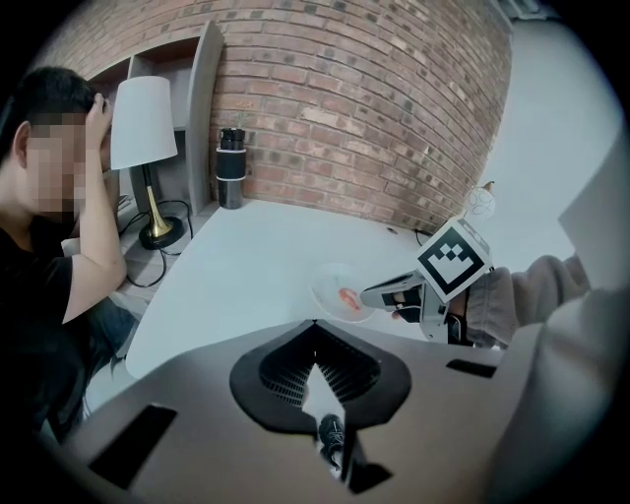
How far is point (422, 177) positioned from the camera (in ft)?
1.832

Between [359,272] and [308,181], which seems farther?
[308,181]

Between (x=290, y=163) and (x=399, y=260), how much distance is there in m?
0.507

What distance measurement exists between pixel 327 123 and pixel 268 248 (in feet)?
1.487

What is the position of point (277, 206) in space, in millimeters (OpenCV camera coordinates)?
(-139, -167, 550)

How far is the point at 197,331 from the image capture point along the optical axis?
17.1 cm

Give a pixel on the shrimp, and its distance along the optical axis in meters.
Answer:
(349, 296), 0.290 meters

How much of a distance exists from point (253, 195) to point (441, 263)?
0.599 m

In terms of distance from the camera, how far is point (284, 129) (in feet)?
1.344

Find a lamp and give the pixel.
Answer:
[144, 129]

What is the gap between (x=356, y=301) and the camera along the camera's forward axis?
28.3cm

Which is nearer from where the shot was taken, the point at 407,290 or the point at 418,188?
the point at 407,290

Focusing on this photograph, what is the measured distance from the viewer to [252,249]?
1.104ft

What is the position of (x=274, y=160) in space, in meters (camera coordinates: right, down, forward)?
(-0.139, -0.314, 0.472)

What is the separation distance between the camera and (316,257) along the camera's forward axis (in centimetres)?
37.2

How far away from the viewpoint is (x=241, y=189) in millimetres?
441

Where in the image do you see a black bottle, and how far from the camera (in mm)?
(229,166), 361 mm

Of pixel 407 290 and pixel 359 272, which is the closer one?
pixel 407 290

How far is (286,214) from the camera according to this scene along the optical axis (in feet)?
1.697
